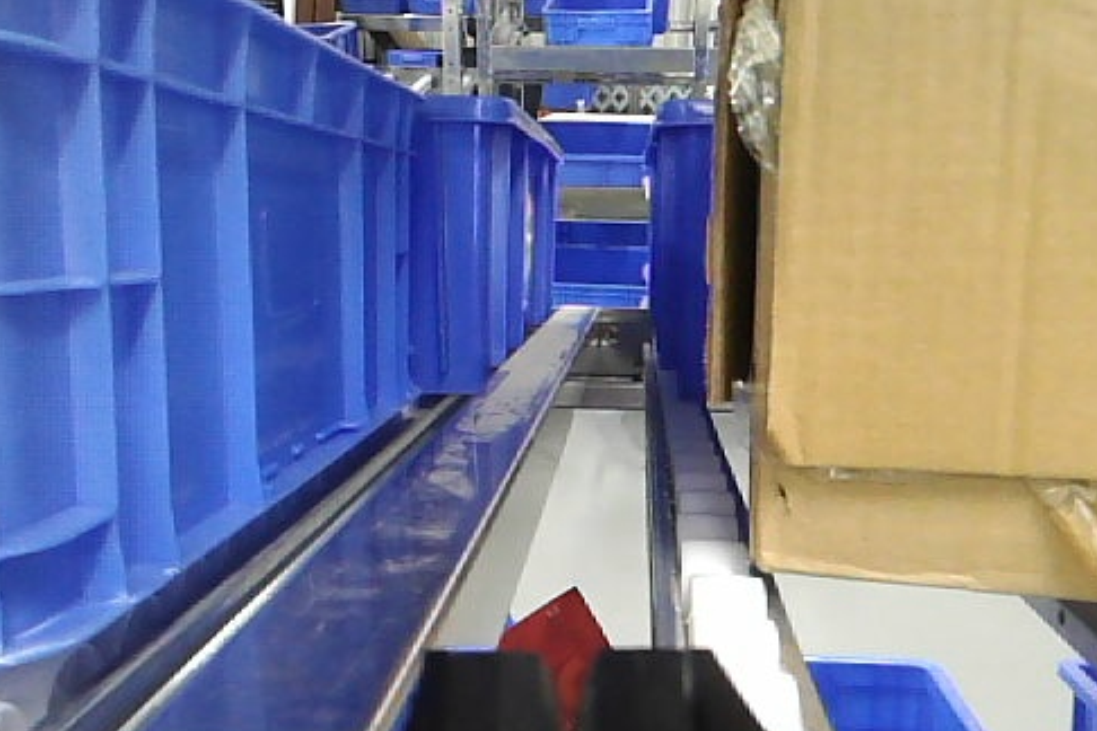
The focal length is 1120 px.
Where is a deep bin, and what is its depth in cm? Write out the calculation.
Location: (484, 159)
Edge pixels: (475, 391), (489, 98)
Span in pixels = √((489 - 475)² + (391 - 98)²) = 293 px
True span ≈ 16.9 cm
Distance from the camera = focal length · true span / span in pixels = 1120 · 16.9 / 293 = 64.6 cm
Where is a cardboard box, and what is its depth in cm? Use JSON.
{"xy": [1014, 233], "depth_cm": 29.3}
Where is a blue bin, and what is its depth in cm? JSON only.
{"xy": [680, 154], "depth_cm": 64.6}
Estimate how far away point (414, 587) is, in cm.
32.9
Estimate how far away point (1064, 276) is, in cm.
29.5
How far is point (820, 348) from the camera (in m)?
0.303
